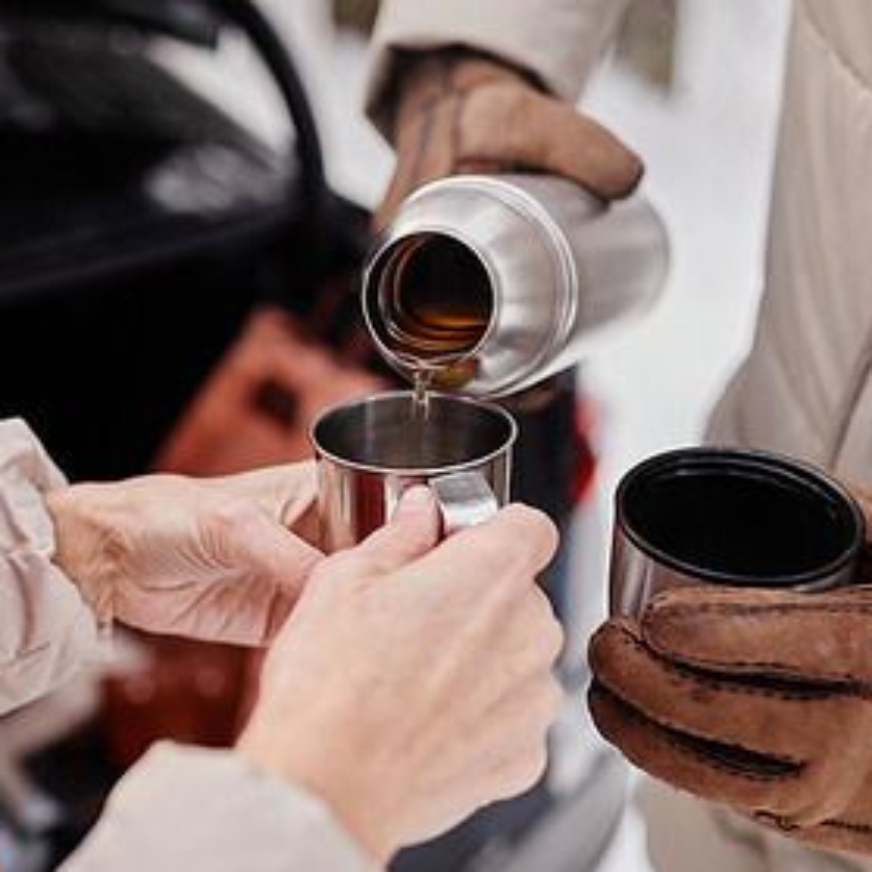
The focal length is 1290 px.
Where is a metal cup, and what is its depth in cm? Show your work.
Pixel: (729, 526)
Opposite edges: (617, 529), (864, 520)
Apparent size = √((864 − 617)² + (529 − 520)²) = 247 px
Physical size ≈ 8.5 cm
Distance from the camera = focal length × physical size ÷ apparent size = 1290 × 8.5 ÷ 247 = 44.4 cm
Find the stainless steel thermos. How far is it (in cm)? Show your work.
Pixel: (507, 279)
Opposite edges: (364, 310), (667, 245)
Apparent size = √((667 − 364)² + (310 − 245)²) = 310 px
Physical size ≈ 12.1 cm
Distance from the camera = focal length × physical size ÷ apparent size = 1290 × 12.1 ÷ 310 = 50.4 cm
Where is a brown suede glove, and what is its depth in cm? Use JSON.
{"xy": [867, 714], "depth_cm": 38.5}
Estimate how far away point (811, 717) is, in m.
0.387
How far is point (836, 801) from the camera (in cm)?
40.0
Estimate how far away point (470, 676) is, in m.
0.382
